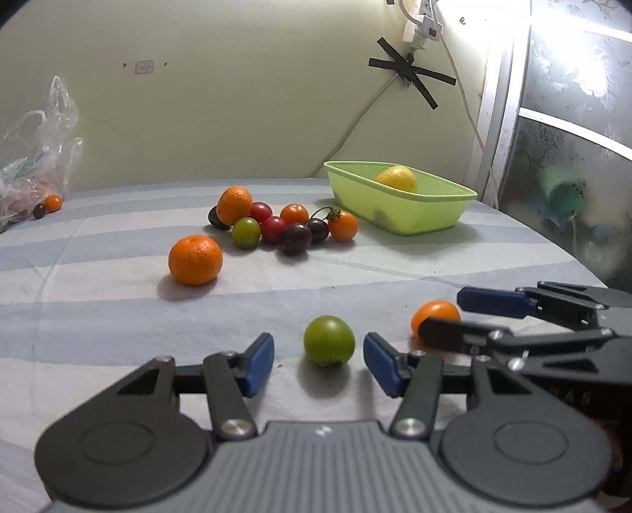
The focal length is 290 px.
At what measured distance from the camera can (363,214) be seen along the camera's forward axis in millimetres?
349

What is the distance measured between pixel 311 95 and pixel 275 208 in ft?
0.885

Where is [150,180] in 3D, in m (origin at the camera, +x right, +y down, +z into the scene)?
(-0.311, -0.164, 0.446)

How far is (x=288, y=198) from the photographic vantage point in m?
0.392

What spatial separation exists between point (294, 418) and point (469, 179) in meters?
0.743

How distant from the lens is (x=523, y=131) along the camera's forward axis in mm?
529

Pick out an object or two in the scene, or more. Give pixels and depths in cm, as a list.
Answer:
- desk (98,284): 18.3 cm

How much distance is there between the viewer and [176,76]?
0.365 meters

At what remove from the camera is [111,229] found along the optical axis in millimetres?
263

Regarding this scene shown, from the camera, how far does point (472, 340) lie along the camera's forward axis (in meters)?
0.132

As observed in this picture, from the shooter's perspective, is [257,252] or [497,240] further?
[497,240]

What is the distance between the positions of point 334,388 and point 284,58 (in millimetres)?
515

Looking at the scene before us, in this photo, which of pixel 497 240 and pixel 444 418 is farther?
pixel 497 240

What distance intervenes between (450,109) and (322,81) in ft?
1.053

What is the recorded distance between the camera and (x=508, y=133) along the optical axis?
56.3 cm

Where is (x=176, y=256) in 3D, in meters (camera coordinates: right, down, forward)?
(-0.103, -0.011, 0.189)

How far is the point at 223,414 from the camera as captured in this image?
0.062 m

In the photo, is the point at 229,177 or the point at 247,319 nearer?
the point at 247,319
